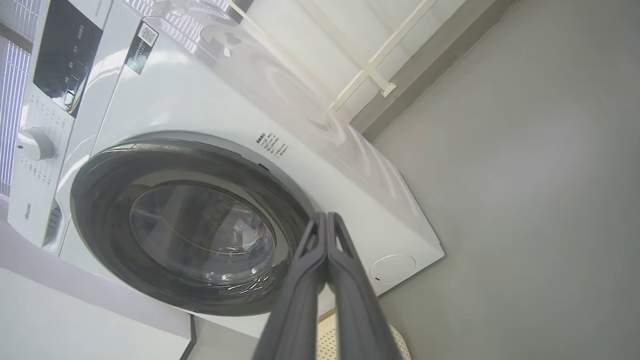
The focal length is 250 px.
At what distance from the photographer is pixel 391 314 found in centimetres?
55.2

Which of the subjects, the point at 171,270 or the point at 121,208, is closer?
the point at 121,208

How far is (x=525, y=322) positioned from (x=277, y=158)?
1.486 ft

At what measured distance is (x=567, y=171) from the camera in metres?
0.425

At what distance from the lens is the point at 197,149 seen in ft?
1.106

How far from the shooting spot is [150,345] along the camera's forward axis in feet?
4.687

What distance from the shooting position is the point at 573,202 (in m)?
0.391

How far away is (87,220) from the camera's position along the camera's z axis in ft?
1.377

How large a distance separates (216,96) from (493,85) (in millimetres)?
762

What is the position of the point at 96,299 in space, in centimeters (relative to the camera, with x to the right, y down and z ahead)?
(-131.4, 71.6, 139.3)

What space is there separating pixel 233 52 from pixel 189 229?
37.7cm

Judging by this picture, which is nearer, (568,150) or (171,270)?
(568,150)

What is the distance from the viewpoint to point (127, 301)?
5.020 feet

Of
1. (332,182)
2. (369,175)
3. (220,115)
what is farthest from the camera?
(369,175)

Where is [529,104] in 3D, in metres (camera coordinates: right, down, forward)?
(0.501, -0.174, 0.570)

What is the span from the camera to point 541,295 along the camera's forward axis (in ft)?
1.173

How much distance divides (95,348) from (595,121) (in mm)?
2286

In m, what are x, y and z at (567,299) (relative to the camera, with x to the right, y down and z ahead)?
(0.352, 0.173, 0.331)

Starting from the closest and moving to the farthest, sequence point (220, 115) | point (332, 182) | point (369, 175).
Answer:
1. point (220, 115)
2. point (332, 182)
3. point (369, 175)

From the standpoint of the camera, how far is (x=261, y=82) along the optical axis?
1.392 feet

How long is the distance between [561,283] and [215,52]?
62.0 centimetres

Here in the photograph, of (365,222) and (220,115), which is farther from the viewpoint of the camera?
(365,222)

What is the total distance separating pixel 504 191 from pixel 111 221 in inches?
30.22
